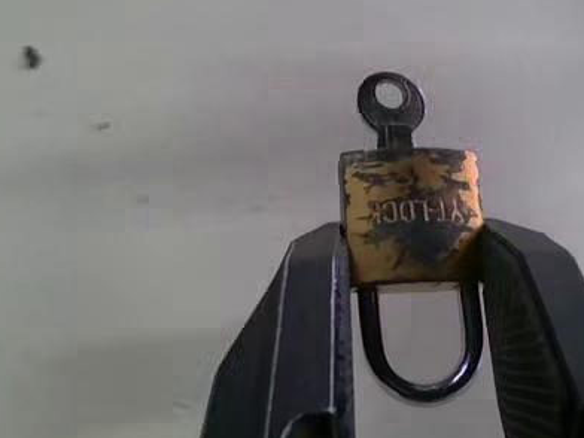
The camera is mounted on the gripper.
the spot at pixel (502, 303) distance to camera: 0.080 m.
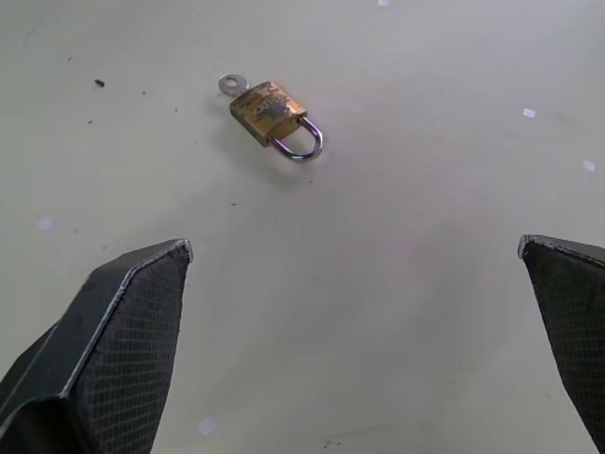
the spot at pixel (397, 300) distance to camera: 0.149 m.
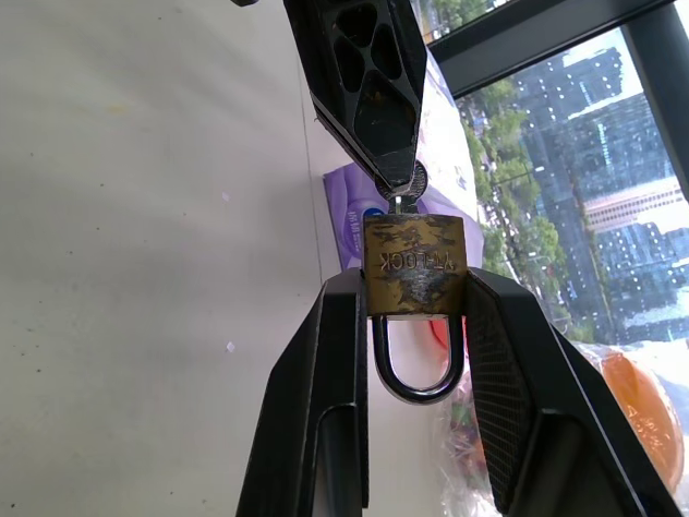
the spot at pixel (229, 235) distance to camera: 0.238 m.
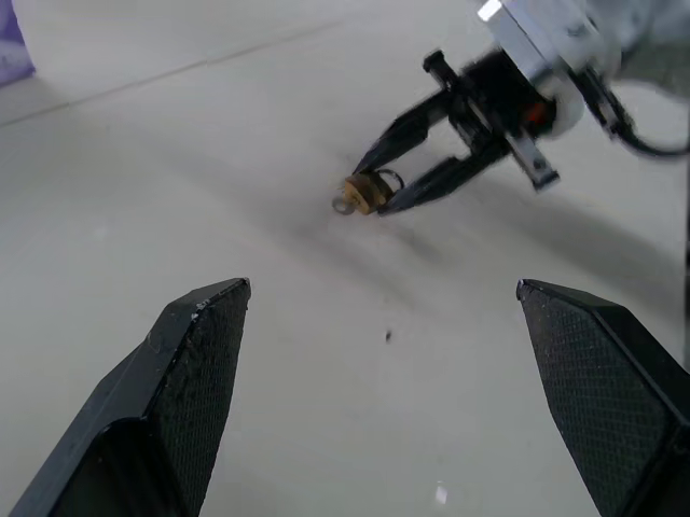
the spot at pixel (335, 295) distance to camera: 0.216 m.
